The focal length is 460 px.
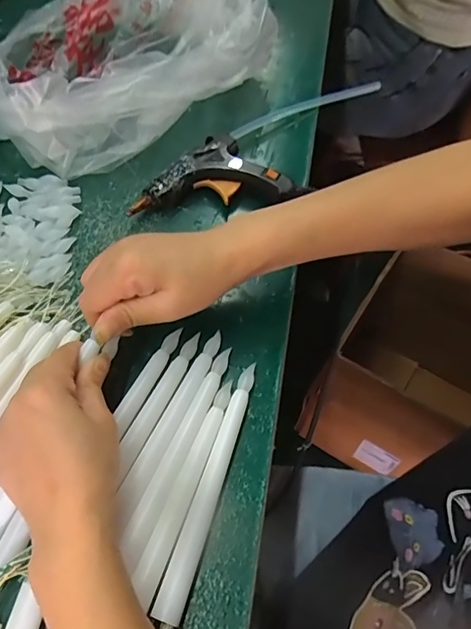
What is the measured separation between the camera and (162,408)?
0.315 metres

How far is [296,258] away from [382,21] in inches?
30.56

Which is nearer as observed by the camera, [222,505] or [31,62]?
[222,505]

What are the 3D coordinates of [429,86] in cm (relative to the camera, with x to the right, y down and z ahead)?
(35.6, -41.9, 96.1)

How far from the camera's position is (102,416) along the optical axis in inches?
10.25

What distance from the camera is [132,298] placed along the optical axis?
0.982 feet

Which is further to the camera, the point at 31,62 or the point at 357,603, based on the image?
the point at 31,62

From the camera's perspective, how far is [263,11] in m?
0.485

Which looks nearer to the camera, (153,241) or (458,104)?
(153,241)

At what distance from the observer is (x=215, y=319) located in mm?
362

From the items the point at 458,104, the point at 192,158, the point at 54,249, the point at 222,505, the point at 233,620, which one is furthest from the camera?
the point at 458,104

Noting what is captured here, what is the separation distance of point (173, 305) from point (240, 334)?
0.080 m

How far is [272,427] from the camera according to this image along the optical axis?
321mm

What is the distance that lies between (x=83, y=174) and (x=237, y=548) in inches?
13.91

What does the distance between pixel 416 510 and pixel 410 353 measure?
1.317 ft

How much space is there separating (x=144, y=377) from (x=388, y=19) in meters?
0.866

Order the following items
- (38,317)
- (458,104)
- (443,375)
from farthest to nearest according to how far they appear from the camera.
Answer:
(458,104) → (443,375) → (38,317)

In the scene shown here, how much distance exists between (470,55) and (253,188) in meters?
0.725

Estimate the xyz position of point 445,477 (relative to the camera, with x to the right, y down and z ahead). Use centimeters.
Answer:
(16.3, 13.0, 37.1)

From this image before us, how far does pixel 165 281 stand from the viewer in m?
0.295

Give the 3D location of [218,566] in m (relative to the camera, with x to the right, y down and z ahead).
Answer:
(-0.011, 0.155, 0.270)

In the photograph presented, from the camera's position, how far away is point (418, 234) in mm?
342

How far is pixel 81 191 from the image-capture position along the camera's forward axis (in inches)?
17.27
